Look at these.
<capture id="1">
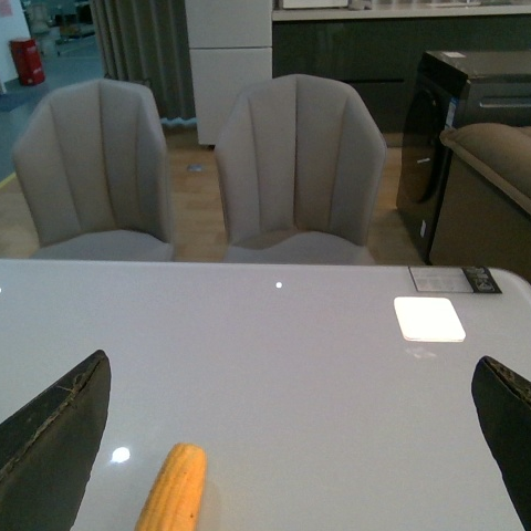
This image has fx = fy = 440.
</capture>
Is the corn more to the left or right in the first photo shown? Left.
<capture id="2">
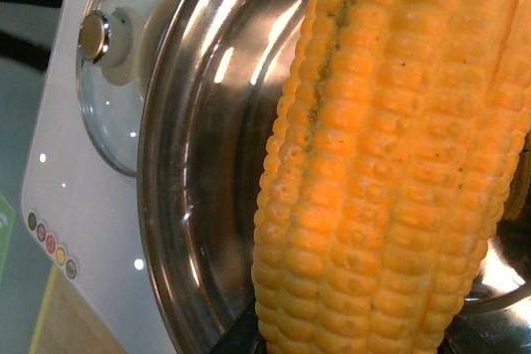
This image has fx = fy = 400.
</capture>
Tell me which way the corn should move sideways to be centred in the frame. Left.
